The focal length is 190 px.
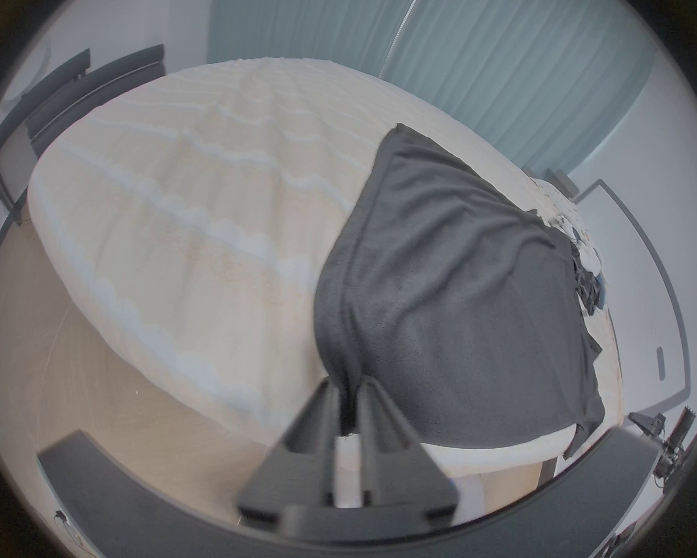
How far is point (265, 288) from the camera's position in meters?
0.102

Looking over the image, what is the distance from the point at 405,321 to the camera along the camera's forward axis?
0.382ft

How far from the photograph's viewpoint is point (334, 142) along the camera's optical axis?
0.201 metres

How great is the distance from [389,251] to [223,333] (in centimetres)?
11.7

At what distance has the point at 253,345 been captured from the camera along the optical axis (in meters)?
0.090

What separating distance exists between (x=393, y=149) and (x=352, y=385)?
0.275m

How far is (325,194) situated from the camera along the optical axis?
0.149 metres

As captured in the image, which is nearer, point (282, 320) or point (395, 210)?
point (282, 320)

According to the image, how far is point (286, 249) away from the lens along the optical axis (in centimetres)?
11.7

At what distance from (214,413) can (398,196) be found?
21.8 centimetres

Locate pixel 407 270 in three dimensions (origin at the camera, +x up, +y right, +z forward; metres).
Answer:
(0.006, 0.043, 0.137)

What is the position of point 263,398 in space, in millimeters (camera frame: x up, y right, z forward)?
(-61, -43, 84)

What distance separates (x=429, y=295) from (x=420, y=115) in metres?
0.636

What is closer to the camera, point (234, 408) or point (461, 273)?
point (234, 408)

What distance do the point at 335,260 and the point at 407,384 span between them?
0.293ft

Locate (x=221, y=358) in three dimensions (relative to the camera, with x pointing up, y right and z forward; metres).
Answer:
(-0.040, -0.064, 0.083)

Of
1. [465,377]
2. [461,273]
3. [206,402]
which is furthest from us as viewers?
[461,273]

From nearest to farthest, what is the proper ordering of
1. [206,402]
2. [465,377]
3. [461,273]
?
1. [206,402]
2. [465,377]
3. [461,273]

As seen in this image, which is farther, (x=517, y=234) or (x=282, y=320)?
(x=517, y=234)

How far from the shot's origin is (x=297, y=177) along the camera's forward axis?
15.1cm

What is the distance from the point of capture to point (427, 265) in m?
0.144

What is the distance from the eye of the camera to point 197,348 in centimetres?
8.0

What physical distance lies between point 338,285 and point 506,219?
1.058ft
